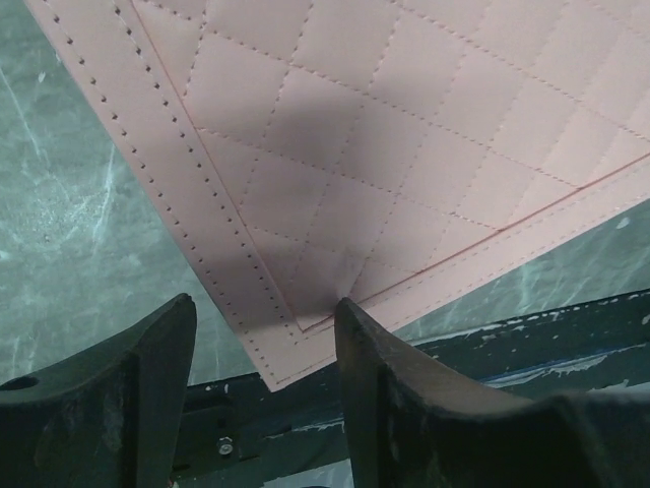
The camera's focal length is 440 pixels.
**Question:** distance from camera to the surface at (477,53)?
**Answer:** The camera is separated from the surface at (477,53) by 0.129 m.

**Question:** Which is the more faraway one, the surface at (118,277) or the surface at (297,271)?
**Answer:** Measured from the camera, the farther of the surface at (118,277) and the surface at (297,271) is the surface at (118,277).

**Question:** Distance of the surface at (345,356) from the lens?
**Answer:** In this image, the depth of the surface at (345,356) is roughly 0.123 m.

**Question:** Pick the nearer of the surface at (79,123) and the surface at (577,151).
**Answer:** Of the surface at (79,123) and the surface at (577,151), nearest the camera position is the surface at (577,151).

